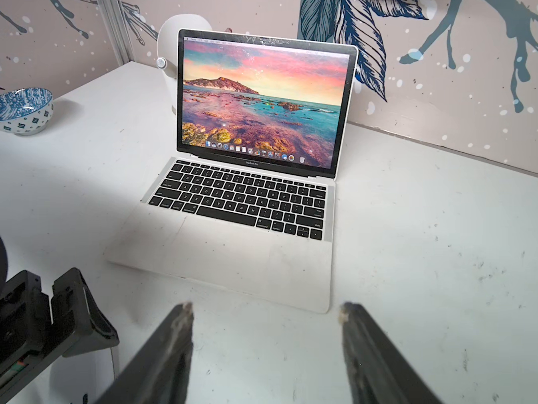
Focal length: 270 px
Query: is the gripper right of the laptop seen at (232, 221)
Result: yes
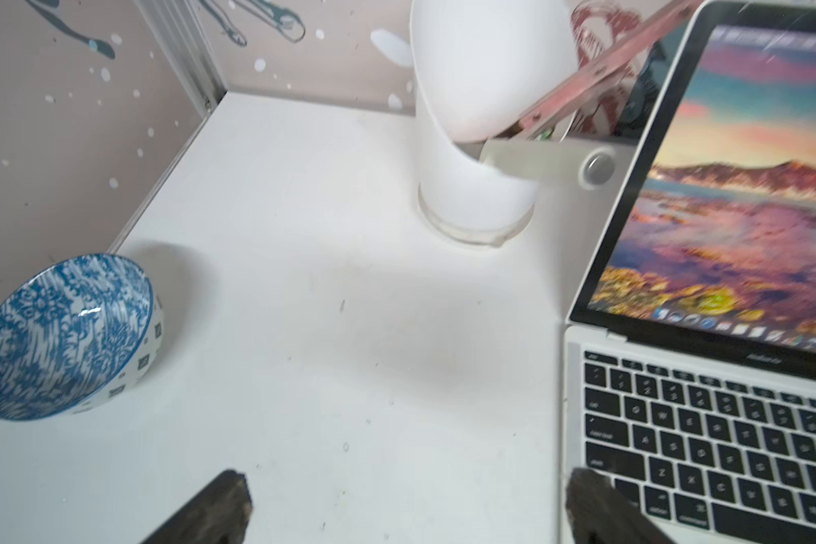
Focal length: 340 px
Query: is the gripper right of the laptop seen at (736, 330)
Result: no
